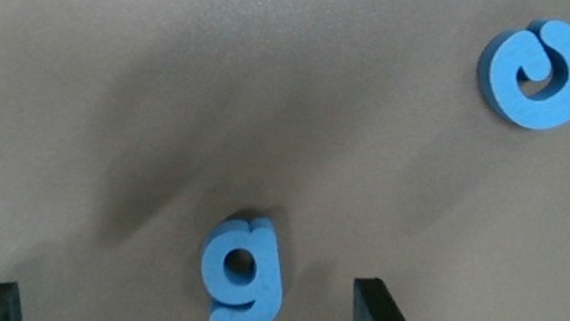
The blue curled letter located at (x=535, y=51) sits 4.9 inches from the gripper's fingertips.
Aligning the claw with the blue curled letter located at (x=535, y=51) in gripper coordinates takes 4.1 inches to the right and 2.7 inches up.
